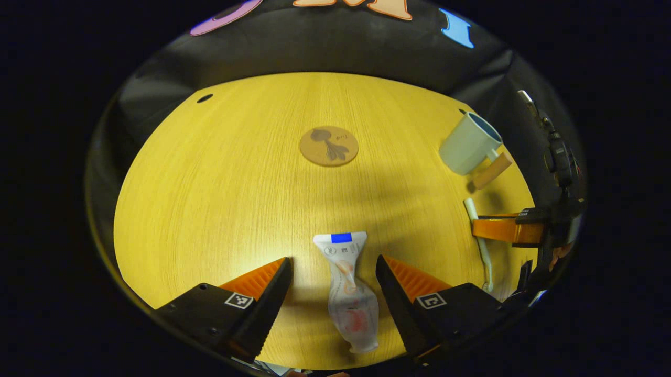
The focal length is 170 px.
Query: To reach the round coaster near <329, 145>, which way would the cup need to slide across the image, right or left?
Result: left
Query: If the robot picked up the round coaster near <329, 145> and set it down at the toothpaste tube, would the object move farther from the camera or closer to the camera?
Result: closer
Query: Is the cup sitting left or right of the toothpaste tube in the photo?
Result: right
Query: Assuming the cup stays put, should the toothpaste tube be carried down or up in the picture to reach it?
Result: up
